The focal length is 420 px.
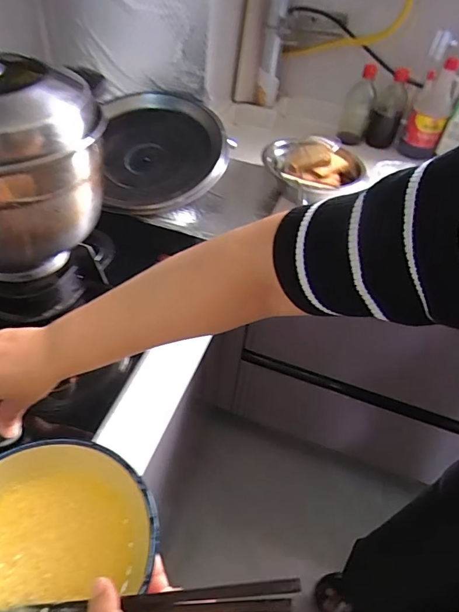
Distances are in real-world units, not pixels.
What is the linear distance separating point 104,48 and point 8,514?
102.4cm

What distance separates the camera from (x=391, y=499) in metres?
1.251

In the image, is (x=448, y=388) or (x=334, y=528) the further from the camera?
(x=334, y=528)

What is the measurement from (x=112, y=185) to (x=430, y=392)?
2.710 ft

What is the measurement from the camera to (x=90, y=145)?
0.537 m

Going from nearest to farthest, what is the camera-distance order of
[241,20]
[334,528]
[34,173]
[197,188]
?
[34,173] → [197,188] → [241,20] → [334,528]

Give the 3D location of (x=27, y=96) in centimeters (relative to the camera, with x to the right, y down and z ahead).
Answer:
(-22.4, -23.2, 47.0)

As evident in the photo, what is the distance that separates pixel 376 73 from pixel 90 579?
1.138m

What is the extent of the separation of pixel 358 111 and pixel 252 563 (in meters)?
1.273

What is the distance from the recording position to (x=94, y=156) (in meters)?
0.554

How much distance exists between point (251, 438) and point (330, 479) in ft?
0.875

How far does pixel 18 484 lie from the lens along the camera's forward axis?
380 millimetres

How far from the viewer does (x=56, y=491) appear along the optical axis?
382 mm

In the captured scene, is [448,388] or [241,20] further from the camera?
[241,20]

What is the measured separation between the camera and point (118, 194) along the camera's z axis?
0.877m

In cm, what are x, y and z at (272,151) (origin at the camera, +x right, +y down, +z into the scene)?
(9.9, -35.5, 97.6)

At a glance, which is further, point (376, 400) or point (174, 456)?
point (174, 456)

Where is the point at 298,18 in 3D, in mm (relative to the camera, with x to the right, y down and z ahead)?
(163, -681, 1007)

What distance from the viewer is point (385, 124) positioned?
1.094 meters

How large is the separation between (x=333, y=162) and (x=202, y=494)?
100.5 cm

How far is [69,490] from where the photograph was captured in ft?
1.261

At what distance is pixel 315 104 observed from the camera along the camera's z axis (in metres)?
1.191

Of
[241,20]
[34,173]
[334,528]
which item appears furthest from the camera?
[334,528]
